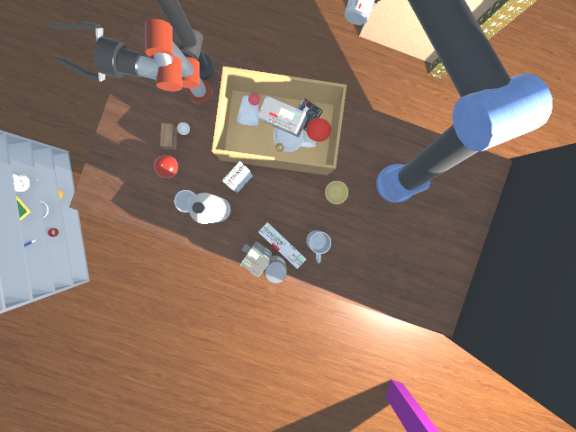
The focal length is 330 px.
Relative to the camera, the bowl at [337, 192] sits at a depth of 1.189 m.
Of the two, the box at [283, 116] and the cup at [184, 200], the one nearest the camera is the box.
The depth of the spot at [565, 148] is 0.996 m.
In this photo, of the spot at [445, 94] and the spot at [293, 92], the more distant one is the spot at [445, 94].
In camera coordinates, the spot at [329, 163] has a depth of 1.099 m.
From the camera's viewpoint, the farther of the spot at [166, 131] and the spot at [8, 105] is the spot at [8, 105].
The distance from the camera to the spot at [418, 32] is 1.903 m.
